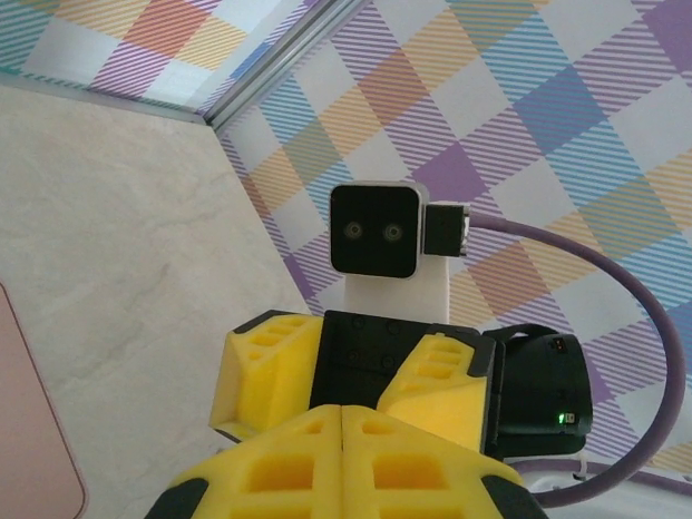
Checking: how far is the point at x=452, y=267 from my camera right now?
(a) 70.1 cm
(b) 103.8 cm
a
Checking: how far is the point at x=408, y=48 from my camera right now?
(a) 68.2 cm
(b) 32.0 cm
a
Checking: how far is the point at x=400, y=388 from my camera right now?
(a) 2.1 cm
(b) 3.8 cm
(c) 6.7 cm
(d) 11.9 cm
d
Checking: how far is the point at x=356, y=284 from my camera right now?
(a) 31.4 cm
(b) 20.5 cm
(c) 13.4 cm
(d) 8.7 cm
b
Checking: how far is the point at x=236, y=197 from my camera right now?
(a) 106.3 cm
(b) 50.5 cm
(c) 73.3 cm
c
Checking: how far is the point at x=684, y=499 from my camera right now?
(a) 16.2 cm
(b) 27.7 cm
b
